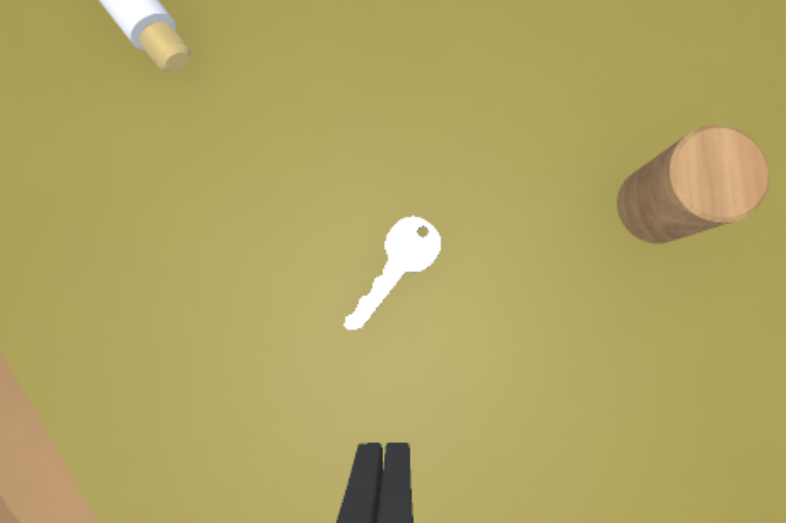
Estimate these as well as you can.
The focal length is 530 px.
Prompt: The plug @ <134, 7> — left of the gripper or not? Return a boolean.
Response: True

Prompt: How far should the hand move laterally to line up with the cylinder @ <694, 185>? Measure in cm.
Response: It comes to 8.2 cm to the right.

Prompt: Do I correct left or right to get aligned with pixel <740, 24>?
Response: It's right for pixel <740, 24>.

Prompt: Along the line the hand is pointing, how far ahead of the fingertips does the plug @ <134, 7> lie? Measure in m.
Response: Roughly 0.093 m.

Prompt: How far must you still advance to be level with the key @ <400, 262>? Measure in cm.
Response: 6.7 cm from the fingertips.

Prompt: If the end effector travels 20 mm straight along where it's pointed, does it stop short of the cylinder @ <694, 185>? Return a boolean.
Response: True

